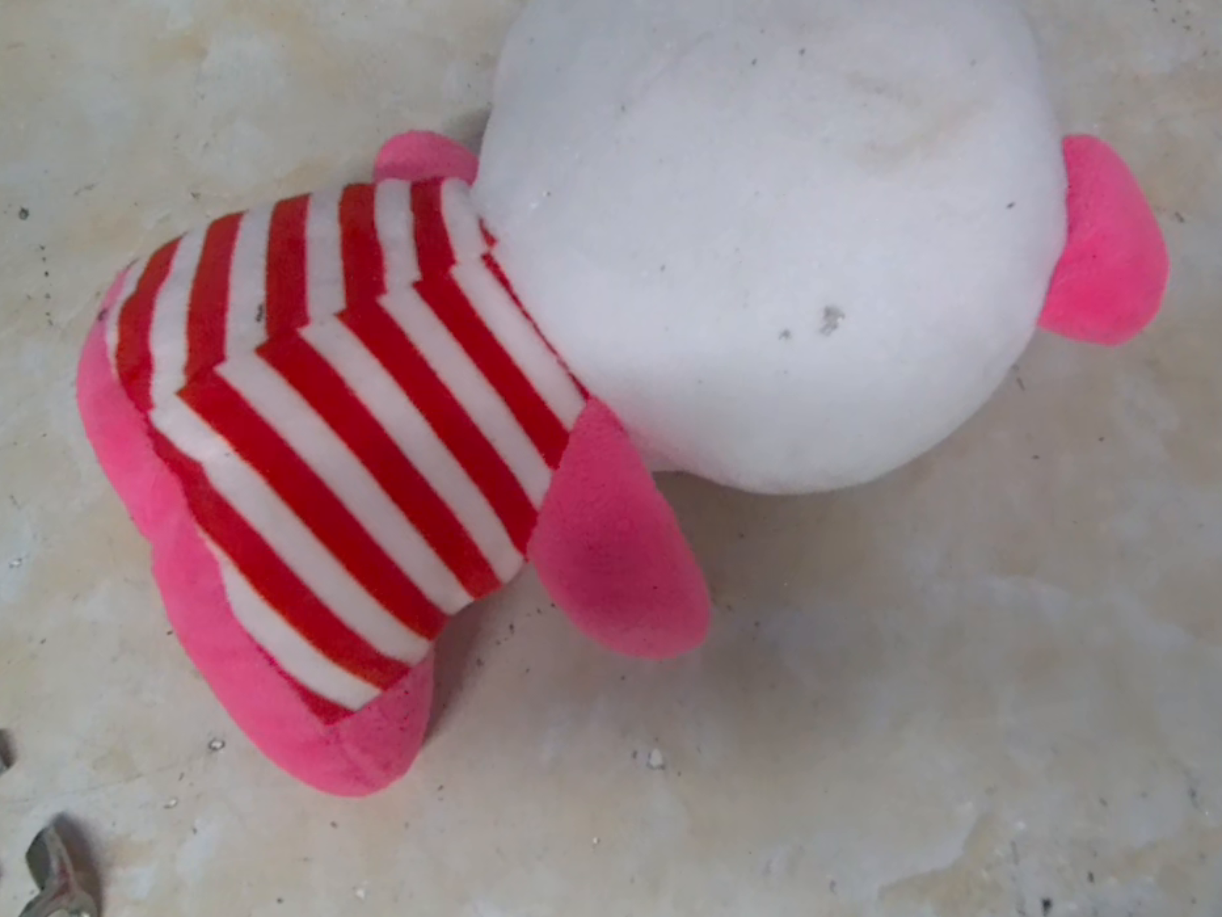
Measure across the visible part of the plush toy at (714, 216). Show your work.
Real size ≈ 16.9 cm
Edge pixels: (166, 606), (1013, 5)
Size in the image = √((1013 − 166)² + (606 − 5)²) = 1039 px
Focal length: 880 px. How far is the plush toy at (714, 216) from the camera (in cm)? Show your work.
Depth = focal length × real size / size in the image = 880 × 16.9 / 1039 = 14.3 cm
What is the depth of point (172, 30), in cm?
25.3
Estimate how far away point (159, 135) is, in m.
0.245
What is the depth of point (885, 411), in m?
0.147
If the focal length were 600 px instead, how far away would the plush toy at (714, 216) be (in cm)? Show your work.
Depth = focal length × real size / size in the image = 600 × 16.9 / 1039 = 9.8 cm
